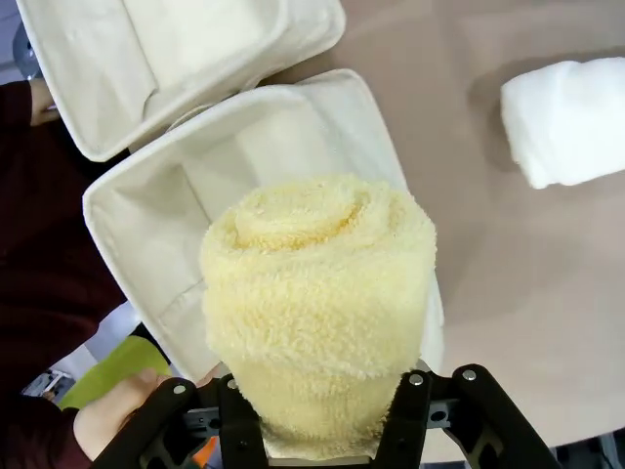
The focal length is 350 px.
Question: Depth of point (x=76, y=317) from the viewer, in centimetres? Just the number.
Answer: 45.2

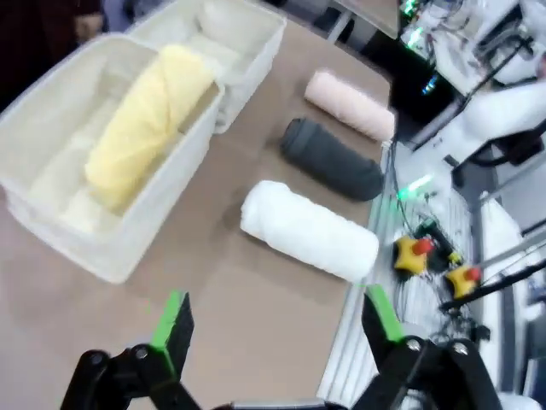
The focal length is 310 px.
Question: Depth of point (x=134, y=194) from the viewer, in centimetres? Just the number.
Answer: 41.2

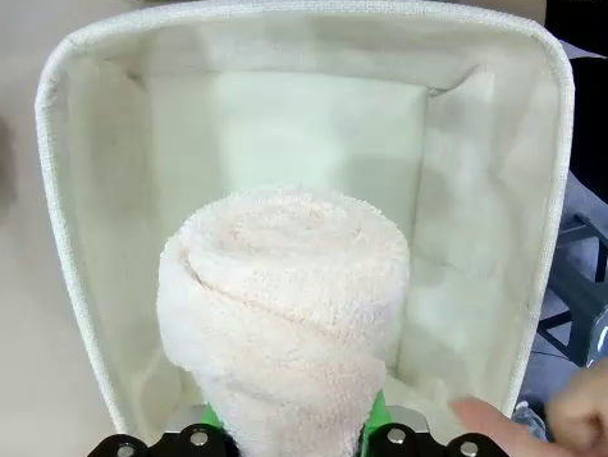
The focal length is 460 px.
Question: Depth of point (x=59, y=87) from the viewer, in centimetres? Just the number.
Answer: 15.0

